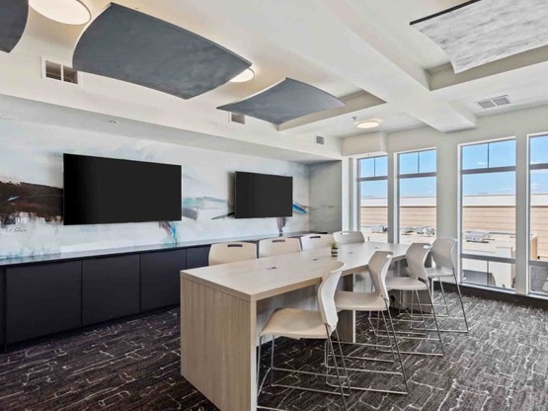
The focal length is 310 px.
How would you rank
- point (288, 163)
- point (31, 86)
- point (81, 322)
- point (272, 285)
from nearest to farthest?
point (272, 285) → point (31, 86) → point (81, 322) → point (288, 163)

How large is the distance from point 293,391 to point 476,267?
14.8ft

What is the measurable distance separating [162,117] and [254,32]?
1.96 meters

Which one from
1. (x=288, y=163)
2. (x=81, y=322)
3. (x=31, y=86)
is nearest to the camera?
(x=31, y=86)

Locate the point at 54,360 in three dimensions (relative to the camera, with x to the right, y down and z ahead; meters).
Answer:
(-2.12, 1.49, 2.91)

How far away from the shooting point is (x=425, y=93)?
3586 mm

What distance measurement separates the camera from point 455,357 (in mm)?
2999

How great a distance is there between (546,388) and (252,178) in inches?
189

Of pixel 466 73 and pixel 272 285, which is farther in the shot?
pixel 466 73

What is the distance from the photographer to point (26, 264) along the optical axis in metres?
3.09

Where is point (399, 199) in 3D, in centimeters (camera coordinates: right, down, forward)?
(258, -13, 638)

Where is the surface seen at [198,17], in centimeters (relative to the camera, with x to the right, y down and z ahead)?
(-59, -149, 241)

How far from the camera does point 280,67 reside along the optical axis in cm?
331

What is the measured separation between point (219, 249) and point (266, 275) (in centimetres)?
100

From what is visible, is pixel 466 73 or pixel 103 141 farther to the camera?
pixel 103 141

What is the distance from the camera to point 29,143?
3579 millimetres

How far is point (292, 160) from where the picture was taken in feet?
22.0

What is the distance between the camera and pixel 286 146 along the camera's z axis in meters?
5.45

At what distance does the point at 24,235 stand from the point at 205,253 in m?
2.25

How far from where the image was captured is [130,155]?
4445 millimetres

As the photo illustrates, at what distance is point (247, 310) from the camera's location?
1.94 m

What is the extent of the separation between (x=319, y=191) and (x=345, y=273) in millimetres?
4488

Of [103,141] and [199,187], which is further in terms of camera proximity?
[199,187]
